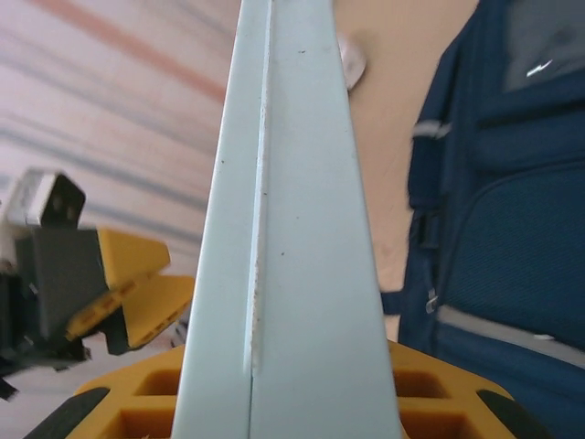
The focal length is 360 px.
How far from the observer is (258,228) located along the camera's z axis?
0.226ft

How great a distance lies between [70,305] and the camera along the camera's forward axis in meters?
0.18

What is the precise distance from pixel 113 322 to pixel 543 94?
342 mm

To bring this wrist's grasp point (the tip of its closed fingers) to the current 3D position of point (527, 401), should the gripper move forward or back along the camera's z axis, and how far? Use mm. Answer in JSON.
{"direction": "forward", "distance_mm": 92}

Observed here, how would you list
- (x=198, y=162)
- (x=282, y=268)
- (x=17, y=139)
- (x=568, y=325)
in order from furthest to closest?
(x=198, y=162) > (x=17, y=139) > (x=568, y=325) > (x=282, y=268)

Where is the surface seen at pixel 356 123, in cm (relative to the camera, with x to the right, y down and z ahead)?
(8.8, -12.7, 48.4)

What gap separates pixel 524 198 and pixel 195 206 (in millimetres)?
619

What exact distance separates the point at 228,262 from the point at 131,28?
0.71 meters

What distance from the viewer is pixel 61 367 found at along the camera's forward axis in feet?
0.72

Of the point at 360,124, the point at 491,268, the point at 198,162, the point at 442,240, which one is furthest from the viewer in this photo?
the point at 198,162

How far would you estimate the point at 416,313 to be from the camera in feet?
0.91

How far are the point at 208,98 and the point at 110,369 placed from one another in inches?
22.49

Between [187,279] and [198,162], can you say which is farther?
[198,162]

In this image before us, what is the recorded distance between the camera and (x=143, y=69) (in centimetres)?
65.0

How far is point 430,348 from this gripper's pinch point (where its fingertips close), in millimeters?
198

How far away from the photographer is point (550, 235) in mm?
205

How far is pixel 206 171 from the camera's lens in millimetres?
741

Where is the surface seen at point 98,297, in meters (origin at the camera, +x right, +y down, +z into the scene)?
(-0.097, 0.041, 0.181)

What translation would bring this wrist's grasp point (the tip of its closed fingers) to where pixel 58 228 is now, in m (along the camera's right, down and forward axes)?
(-0.124, -0.028, 0.096)

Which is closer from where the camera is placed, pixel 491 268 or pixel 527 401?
pixel 527 401

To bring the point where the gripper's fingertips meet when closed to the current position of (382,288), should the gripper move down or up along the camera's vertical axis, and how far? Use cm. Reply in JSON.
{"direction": "down", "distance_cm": 3.8}

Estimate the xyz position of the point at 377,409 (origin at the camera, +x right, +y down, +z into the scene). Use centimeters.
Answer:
(1.2, 2.7, 5.0)

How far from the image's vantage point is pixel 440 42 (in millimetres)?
404

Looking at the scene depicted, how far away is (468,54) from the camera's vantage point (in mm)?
305

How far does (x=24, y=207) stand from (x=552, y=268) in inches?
12.84

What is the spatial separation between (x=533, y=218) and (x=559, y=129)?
6.2 centimetres

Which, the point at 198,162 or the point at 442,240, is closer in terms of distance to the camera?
the point at 442,240
